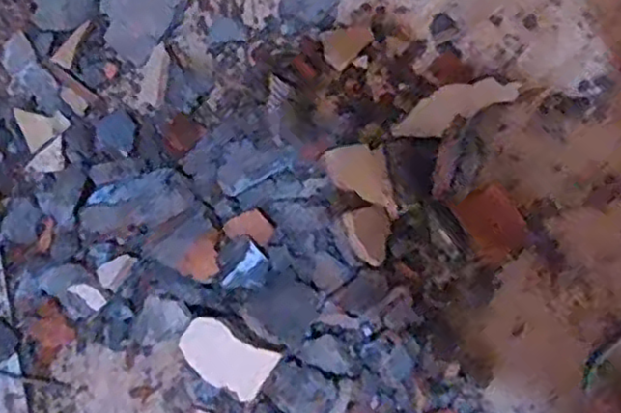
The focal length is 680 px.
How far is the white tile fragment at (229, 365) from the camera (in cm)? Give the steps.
Edges: (182, 333), (267, 380)
True span ≈ 7.3 cm
Span in pixels = √((267 - 182)² + (380 - 333)²) = 97 px
Distance = focal length × true span / span in pixels = 680 × 7.3 / 97 = 51.2 cm
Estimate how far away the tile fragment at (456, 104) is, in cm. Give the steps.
Edges: (401, 137), (513, 82)
True span ≈ 10.5 cm
Span in pixels = √((513 - 401)² + (137 - 82)²) = 125 px
Distance = focal length × true span / span in pixels = 680 × 10.5 / 125 = 57.1 cm
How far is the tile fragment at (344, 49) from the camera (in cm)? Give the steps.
Edges: (320, 39), (374, 39)
True span ≈ 4.6 cm
Span in pixels = 374 - 320 = 54 px
Distance = focal length × true span / span in pixels = 680 × 4.6 / 54 = 57.9 cm
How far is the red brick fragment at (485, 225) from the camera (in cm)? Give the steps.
Edges: (472, 190), (512, 258)
True span ≈ 6.3 cm
Span in pixels = √((512 - 472)² + (258 - 190)²) = 79 px
Distance = focal length × true span / span in pixels = 680 × 6.3 / 79 = 54.2 cm
